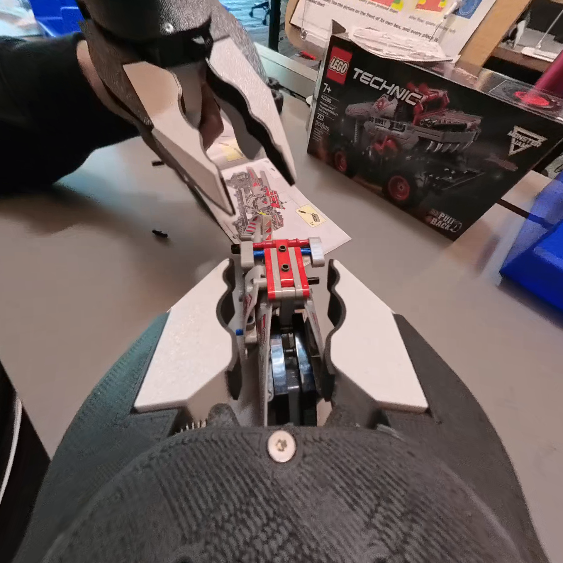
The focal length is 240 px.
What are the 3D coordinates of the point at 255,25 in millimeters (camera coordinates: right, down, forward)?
(-342, -3378, 3115)

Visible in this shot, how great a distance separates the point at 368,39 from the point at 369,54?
0.029 m

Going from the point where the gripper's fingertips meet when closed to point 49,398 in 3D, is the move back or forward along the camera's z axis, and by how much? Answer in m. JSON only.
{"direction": "forward", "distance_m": 0.020}

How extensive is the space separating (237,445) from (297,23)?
595 millimetres

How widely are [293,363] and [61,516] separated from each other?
0.361ft

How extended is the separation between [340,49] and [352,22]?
15.2 centimetres

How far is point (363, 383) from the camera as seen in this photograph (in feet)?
0.217

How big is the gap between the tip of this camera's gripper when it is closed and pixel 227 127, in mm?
365

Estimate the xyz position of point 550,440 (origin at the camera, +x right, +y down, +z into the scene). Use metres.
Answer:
(0.223, 0.132, 0.196)

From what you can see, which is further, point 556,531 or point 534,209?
point 534,209

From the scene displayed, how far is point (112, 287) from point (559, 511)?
400mm

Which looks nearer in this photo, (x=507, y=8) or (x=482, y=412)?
(x=482, y=412)

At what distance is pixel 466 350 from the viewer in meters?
0.232

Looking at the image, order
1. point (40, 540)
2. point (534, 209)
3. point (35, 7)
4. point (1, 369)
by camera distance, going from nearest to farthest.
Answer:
point (40, 540), point (1, 369), point (534, 209), point (35, 7)

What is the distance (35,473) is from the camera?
19.3 cm

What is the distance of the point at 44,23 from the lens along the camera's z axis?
1.428 feet

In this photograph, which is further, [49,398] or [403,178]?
[403,178]

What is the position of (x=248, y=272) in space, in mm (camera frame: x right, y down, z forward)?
(-21, -6, 151)

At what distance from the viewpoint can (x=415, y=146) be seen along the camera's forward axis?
28.3cm

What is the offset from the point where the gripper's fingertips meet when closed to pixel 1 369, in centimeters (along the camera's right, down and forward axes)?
(-24.8, 9.3, 5.7)

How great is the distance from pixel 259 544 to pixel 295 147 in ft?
1.486

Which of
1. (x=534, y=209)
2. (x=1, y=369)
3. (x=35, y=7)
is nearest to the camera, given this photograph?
(x=1, y=369)

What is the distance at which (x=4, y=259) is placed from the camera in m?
0.227

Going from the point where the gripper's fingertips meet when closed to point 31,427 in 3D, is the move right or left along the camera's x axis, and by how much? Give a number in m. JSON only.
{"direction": "left", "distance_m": 0.188}

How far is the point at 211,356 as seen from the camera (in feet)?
0.241

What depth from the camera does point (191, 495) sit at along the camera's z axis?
0.043 meters

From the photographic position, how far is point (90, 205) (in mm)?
277
